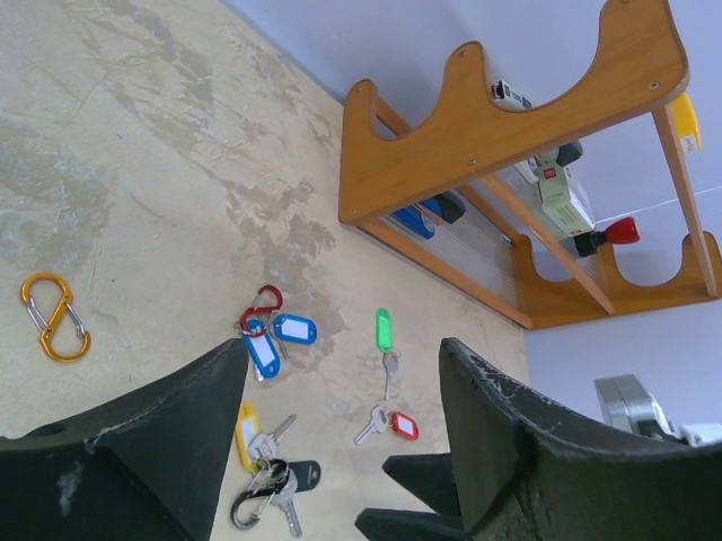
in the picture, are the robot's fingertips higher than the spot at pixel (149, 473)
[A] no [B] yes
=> B
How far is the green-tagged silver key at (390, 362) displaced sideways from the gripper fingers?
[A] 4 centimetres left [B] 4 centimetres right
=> B
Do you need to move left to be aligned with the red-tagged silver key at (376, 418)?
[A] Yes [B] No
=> B
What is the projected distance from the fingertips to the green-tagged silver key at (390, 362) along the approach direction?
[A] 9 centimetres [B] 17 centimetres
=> B
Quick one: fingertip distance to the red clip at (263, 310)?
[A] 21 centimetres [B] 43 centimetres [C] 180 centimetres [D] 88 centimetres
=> A
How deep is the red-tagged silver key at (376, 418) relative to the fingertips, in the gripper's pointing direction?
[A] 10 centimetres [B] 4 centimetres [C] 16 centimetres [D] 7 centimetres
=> A
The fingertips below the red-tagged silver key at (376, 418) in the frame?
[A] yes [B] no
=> B
